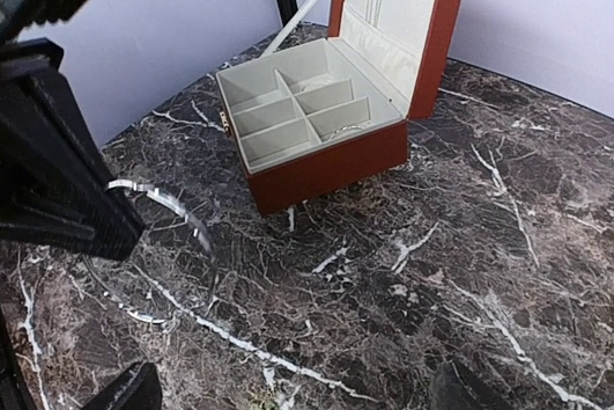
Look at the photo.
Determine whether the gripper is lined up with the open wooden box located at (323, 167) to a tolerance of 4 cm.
no
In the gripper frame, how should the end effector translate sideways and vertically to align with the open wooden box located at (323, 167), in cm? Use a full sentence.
The alignment correction needed for the open wooden box located at (323, 167) in the gripper's frame is 2.7 cm right and 6.8 cm down.
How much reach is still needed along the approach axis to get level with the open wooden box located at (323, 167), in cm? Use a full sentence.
Along the gripper's pointing direction, the open wooden box located at (323, 167) lies ahead of the fingertips by 30.4 cm.
